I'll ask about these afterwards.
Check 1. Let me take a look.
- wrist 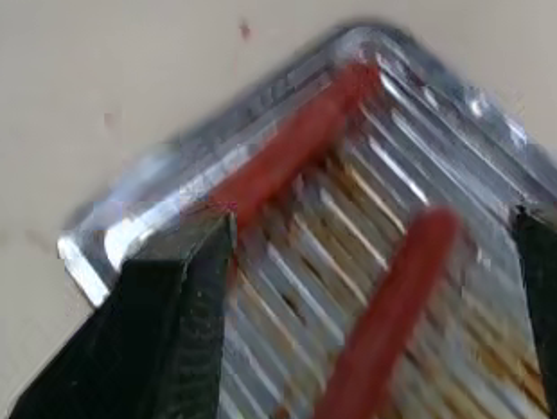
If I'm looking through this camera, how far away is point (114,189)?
approx. 24.2 centimetres

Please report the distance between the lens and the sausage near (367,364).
approx. 19.7 centimetres

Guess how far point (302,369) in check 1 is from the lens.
approx. 20.7 centimetres

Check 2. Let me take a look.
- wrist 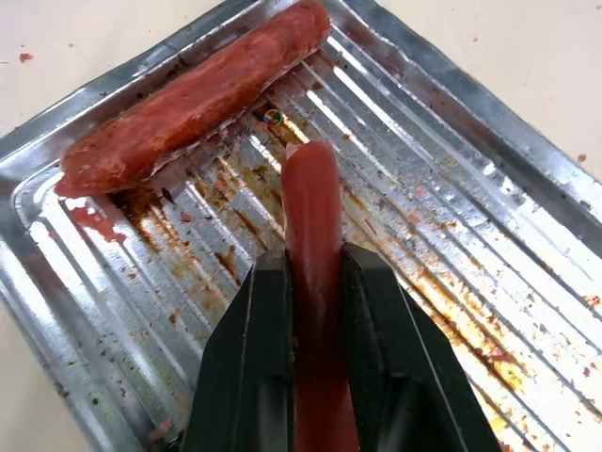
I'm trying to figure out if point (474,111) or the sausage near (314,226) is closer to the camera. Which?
the sausage near (314,226)

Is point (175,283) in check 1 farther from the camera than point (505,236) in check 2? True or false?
false

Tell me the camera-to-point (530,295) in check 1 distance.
approx. 9.7 centimetres

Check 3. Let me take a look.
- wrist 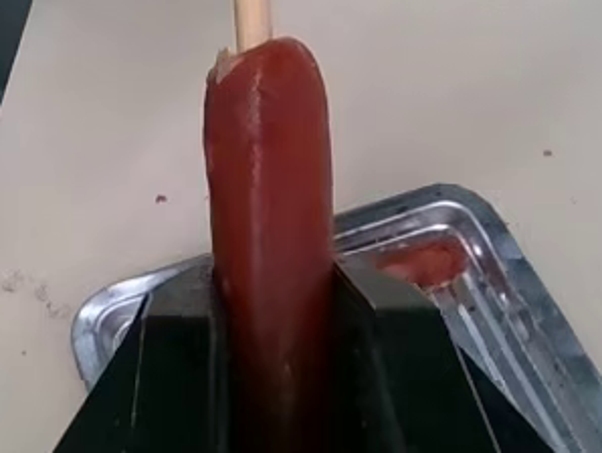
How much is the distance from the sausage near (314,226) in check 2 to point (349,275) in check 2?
approx. 1.6 centimetres

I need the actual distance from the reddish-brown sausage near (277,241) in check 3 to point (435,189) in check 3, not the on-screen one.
approx. 17.1 centimetres

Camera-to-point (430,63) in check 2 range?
approx. 12.3 centimetres

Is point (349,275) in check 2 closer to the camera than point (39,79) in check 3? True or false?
true

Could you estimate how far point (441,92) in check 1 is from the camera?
approx. 23.4 centimetres

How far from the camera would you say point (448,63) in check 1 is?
approx. 24.3 centimetres

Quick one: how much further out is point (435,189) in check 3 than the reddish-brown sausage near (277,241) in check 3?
approx. 16.5 centimetres

